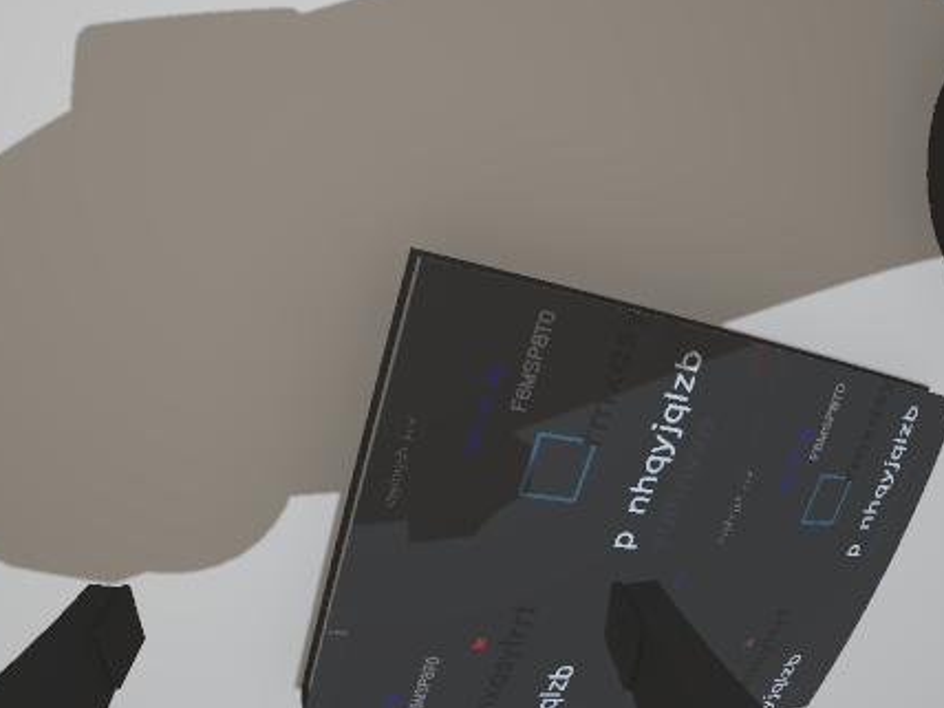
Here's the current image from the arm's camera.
Operator: left shift needed to align gripper with the book at pixel column 598, row 488?
Robot: No.
Operator: Looking at the image, does the surface at column 155, row 80 sit to the right of the end effector?
Robot: No.
Operator: What left/right and up/down correction puts the surface at column 234, row 420 dead ahead of the jaws? Use inches. Answer in a sentence.
Robot: The horizontal and vertical correction to target the surface at column 234, row 420 is 1.4 in left and 0.6 in up.
Operator: How big a vertical shift, in the gripper frame, aims the gripper at the surface at column 155, row 80? Use inches. Answer in a sentence.
Robot: Viewed through the wrist-mounted camera, the surface at column 155, row 80 is displaced vertically from the gripper's boresight by 3.7 in up.
